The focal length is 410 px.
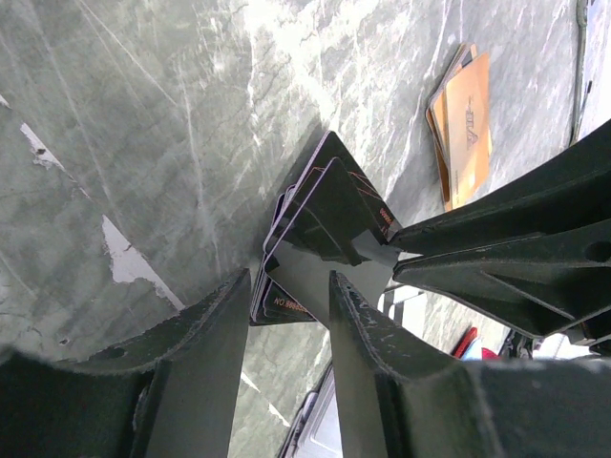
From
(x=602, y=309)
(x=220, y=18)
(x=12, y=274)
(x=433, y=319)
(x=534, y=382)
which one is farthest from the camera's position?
(x=433, y=319)

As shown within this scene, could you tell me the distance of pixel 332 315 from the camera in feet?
0.42

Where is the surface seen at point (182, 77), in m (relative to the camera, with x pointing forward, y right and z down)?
(0.118, -0.035, -0.043)

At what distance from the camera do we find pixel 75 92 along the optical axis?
9.8 centimetres

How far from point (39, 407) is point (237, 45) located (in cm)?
11.6

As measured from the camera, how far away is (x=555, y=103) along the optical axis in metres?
0.41

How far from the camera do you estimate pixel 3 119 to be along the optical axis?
8.9 centimetres

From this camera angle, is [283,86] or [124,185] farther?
[283,86]

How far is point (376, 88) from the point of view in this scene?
0.19m

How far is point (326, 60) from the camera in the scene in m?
0.16

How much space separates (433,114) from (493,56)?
0.09m

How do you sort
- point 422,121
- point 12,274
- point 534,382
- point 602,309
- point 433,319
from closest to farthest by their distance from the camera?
point 534,382 → point 12,274 → point 602,309 → point 422,121 → point 433,319

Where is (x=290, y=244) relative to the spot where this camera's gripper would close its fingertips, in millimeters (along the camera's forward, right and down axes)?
(8, 1, -12)

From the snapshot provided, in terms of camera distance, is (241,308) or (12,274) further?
(241,308)

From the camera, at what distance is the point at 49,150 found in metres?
0.10

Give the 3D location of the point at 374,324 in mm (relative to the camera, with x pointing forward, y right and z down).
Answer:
(93, 16, 22)

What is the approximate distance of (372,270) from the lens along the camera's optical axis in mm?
197

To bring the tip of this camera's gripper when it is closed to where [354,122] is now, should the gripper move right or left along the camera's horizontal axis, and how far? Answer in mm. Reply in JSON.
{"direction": "right", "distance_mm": 28}

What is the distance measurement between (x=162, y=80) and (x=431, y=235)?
13.6 cm

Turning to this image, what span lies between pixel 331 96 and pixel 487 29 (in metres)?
0.15

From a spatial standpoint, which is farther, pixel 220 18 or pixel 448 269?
pixel 448 269

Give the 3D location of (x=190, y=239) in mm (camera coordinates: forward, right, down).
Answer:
(133, -37, 4)

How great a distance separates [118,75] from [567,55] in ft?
1.46

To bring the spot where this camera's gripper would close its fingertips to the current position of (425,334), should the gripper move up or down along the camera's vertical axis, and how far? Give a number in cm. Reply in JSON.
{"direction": "down", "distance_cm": 5.8}

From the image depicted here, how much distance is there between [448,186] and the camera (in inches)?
10.36

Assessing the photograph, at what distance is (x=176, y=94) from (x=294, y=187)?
0.183ft

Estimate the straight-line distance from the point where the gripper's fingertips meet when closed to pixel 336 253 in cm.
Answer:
3.4
